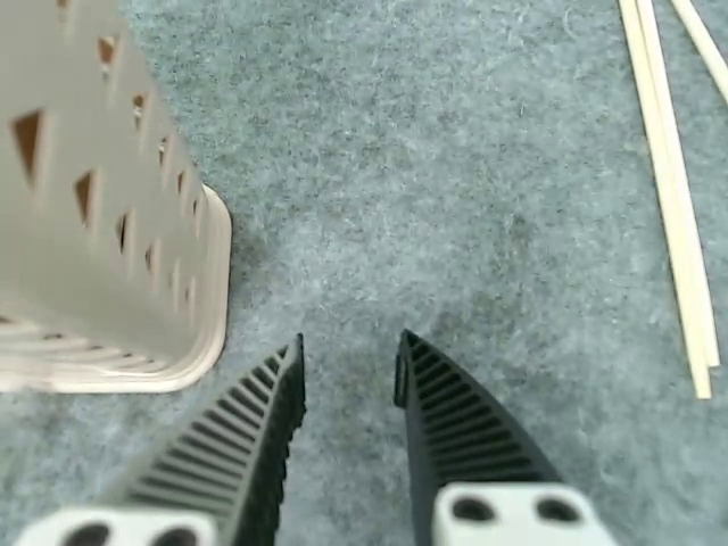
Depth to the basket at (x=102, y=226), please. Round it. 9 centimetres
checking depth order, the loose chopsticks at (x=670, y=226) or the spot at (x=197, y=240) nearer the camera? the spot at (x=197, y=240)
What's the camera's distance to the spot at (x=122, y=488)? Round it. 8 centimetres
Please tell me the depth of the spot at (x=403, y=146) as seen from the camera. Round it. 18 centimetres
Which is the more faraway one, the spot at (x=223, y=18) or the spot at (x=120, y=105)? the spot at (x=223, y=18)
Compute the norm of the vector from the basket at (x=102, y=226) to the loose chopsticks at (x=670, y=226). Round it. 17 centimetres
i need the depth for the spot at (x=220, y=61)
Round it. 19 centimetres
